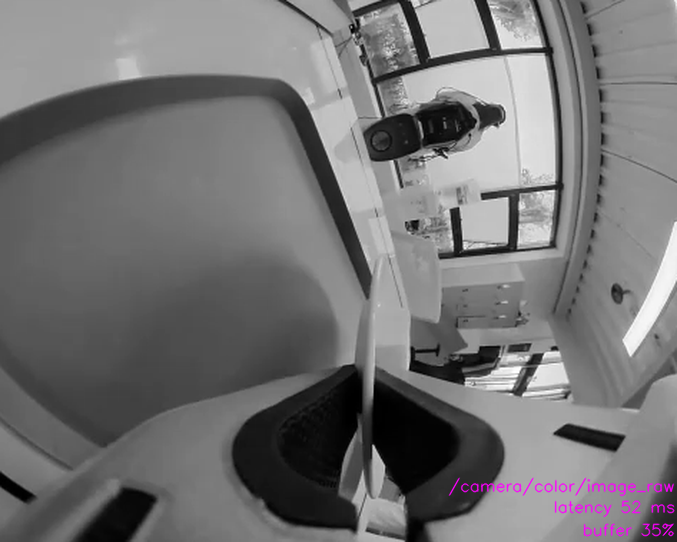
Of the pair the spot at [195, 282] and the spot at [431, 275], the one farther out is the spot at [431, 275].
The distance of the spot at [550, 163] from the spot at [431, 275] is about two hundred eighty-seven centimetres.
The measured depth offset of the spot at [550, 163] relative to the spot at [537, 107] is twenty-nine centimetres.
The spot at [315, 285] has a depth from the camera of nineteen centimetres.
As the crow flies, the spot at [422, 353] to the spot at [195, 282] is two hundred seventy-one centimetres.
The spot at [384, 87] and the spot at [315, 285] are three hundred centimetres apart.
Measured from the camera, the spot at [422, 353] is two hundred thirty-eight centimetres away.
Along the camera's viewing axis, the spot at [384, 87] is two hundred ten centimetres out.
